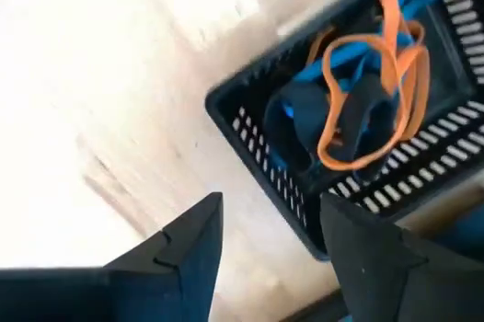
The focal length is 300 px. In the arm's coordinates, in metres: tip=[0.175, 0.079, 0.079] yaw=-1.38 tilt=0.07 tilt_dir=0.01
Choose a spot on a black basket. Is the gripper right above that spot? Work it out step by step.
Black basket: at (268, 175)
Spot straight below the gripper: (267, 166)
Gap right in the picture ≈ 0.001 m
Gap up in the picture ≈ -0.005 m
Picture right, in the arm's axes = (cos(yaw), sin(yaw)) = (cos(-1.38), sin(-1.38)) = (0.190, -0.982)
Picture up, in the arm's axes = (-sin(yaw), cos(yaw)) = (0.982, 0.190)
Move = gap right × picture right + gap up × picture up = 0.001 × (0.190, -0.982) + (-0.005) × (0.982, 0.190) = (-0.005, -0.002) m
Target = tip + move = (0.175, 0.079) + (-0.005, -0.002) = (0.170, 0.077) m
Distance to move = √((-0.005)² + (-0.002)²) = 0.005 m
Lined up (within 0.02 m)? 0.005 < 0.02, so yes
